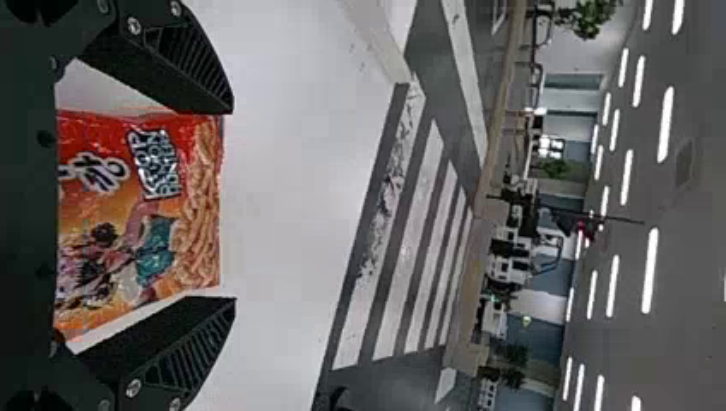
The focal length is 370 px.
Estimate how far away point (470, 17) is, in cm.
414.3
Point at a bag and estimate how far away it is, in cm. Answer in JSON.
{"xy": [146, 206], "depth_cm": 26.6}
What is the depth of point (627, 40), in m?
10.608
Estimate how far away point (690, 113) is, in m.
5.060
